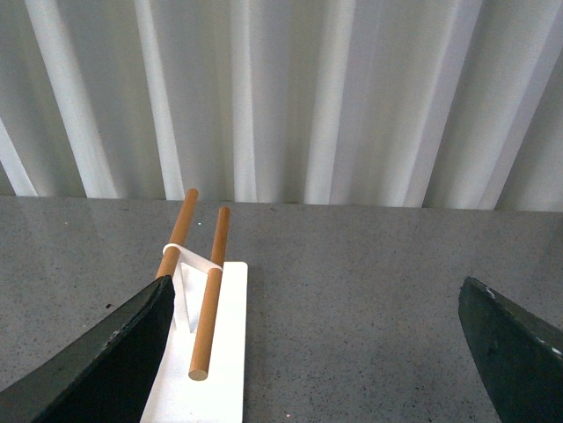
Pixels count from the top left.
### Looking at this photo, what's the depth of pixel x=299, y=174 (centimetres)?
69.3

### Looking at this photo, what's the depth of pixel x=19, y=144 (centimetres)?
63.0

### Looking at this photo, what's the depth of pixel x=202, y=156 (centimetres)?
66.8

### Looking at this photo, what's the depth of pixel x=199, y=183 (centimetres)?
69.2

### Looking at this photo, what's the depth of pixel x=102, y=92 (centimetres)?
60.0

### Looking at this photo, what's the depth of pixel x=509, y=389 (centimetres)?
8.1

